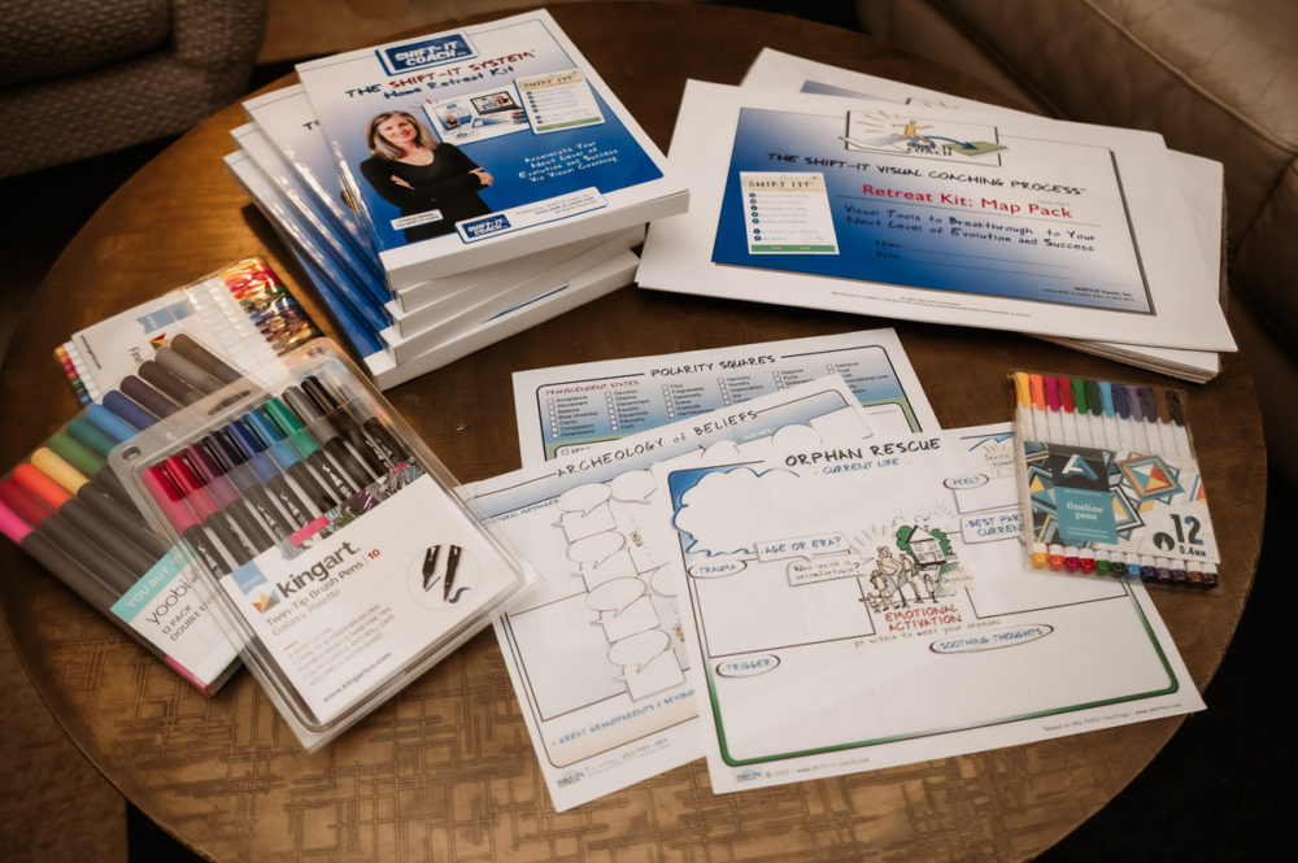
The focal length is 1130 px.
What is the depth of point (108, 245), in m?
0.780
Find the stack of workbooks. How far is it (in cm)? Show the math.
Pixel: (944, 216)
Edges: (674, 164), (1219, 267)
Apparent span = sqrt((1219 - 674)^2 + (267 - 164)^2) = 555 px
Actual span ≈ 39.3 cm
Distance from the camera = focal length * actual span / apparent span = 1130 * 39.3 / 555 = 80.0 cm
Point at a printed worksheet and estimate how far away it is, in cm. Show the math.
Pixel: (893, 613)
Edges: (663, 570), (1185, 671)
Apparent span = sqrt((1185 - 663)^2 + (671 - 570)^2) = 532 px
Actual span ≈ 29.7 cm
Distance from the camera = focal length * actual span / apparent span = 1130 * 29.7 / 532 = 63.1 cm
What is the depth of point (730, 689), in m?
0.607
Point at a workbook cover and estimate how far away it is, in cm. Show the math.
Pixel: (484, 147)
Edges: (317, 116), (683, 186)
Apparent span = sqrt((683 - 317)^2 + (186 - 116)^2) = 373 px
Actual span ≈ 24.1 cm
Distance from the camera = focal length * actual span / apparent span = 1130 * 24.1 / 373 = 73.0 cm
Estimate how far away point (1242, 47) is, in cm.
102.1
